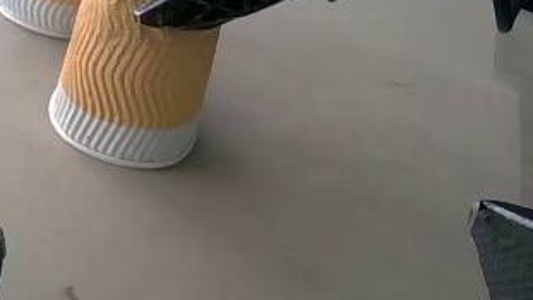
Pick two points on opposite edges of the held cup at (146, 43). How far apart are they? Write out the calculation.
Actual size ~ 5.9 cm
Edge pixels: (74, 25), (213, 60)
Size in the image = sqrt((213 - 74)**2 + (60 - 25)**2) = 143 px
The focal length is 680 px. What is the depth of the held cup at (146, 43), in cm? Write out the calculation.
Depth = focal length * actual size / size in the image = 680 * 5.9 / 143 = 28.1 cm
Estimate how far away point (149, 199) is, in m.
0.276
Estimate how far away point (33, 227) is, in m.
0.245
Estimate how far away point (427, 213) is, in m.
0.327
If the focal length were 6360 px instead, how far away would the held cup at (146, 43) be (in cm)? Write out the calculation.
Depth = focal length * actual size / size in the image = 6360 * 5.9 / 143 = 262.4 cm
